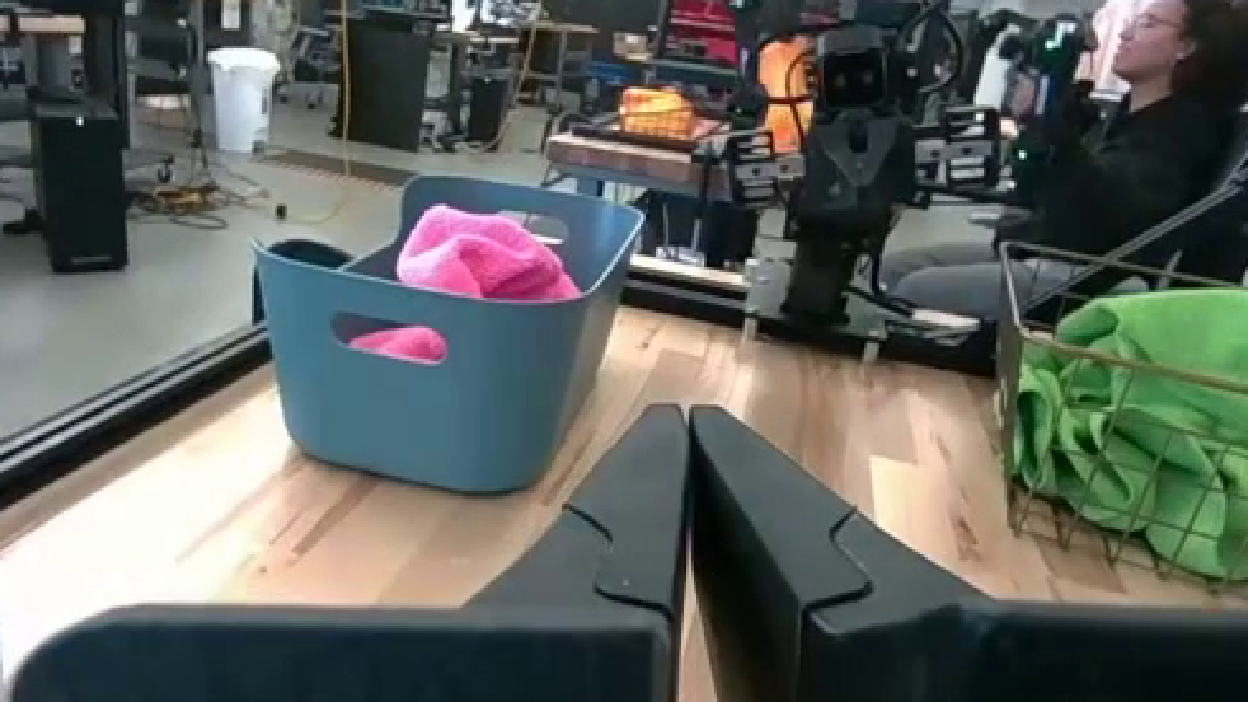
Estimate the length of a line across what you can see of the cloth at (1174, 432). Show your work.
Actual size ≈ 16.4 cm
Edges: (1126, 530), (1245, 291)
Size in pixels = √((1245 − 1126)² + (530 − 291)²) = 267 px
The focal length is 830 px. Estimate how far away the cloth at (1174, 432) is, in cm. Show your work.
Depth = focal length × actual size / size in pixels = 830 × 16.4 / 267 = 51.0 cm
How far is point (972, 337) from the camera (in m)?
0.735
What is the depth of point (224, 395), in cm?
52.1
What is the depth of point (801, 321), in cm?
75.6
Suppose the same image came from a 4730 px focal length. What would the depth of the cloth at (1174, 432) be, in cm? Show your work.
Depth = focal length × actual size / size in pixels = 4730 × 16.4 / 267 = 290.5 cm
